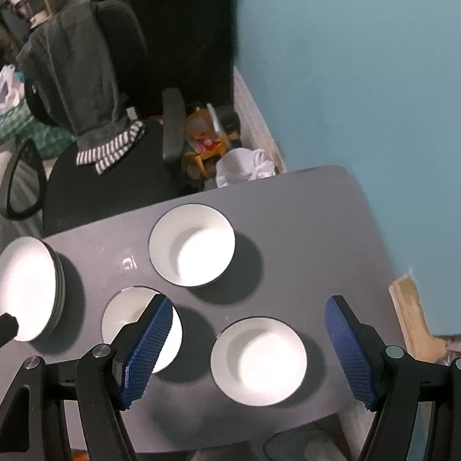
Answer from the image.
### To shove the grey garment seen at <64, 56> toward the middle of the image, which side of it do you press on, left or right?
left

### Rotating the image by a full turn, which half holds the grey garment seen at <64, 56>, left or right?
left

